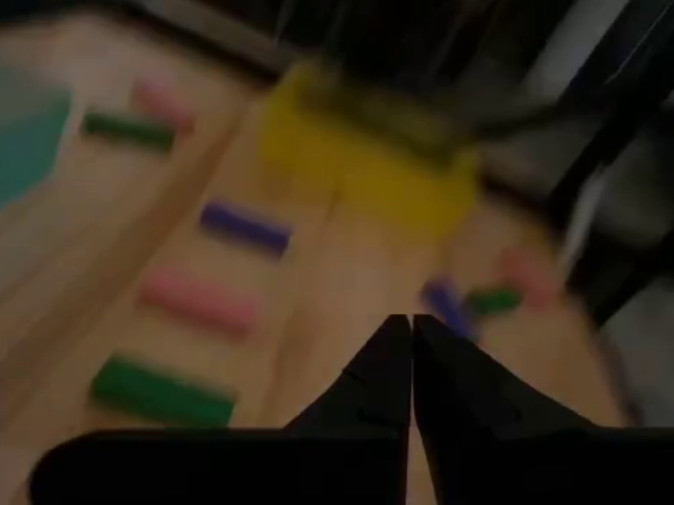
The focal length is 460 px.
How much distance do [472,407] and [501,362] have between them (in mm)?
354

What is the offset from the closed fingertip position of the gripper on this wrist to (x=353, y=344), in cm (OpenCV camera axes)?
(-0.6, 4.8, 22.9)

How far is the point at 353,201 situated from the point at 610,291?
0.50 m

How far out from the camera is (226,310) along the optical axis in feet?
1.04

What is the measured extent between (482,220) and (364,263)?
216 mm

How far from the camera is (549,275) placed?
1.704 ft

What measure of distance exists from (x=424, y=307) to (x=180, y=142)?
0.27 metres

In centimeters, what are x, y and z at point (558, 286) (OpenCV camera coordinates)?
(25.6, 4.0, 50.8)

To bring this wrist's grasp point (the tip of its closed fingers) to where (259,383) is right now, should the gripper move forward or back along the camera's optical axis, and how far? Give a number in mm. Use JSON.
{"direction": "forward", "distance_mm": 178}

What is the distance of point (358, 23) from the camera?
586 mm

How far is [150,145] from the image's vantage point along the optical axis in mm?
419

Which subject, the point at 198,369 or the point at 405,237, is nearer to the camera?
the point at 198,369

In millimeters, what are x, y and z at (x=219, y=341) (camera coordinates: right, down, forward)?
(-75, 58, 299)

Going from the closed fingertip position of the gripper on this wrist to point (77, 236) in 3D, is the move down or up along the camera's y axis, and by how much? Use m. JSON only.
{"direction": "up", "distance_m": 0.031}

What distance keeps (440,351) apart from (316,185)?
40.0cm

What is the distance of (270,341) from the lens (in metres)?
0.31

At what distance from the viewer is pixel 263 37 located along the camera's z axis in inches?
27.22

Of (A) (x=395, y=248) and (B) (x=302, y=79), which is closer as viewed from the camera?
(A) (x=395, y=248)

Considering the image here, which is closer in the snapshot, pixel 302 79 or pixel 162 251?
pixel 162 251

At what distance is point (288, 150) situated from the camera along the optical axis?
49.8 centimetres

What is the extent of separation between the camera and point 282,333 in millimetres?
321

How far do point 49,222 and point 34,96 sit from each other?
0.518ft

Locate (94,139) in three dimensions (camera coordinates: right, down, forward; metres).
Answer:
(-0.202, -0.095, 0.396)

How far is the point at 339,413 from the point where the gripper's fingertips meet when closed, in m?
0.05

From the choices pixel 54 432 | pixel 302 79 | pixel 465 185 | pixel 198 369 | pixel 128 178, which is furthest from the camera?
pixel 302 79

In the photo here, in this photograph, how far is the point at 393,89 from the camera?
64.2cm

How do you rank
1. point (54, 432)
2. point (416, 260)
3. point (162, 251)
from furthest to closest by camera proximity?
point (416, 260) → point (162, 251) → point (54, 432)
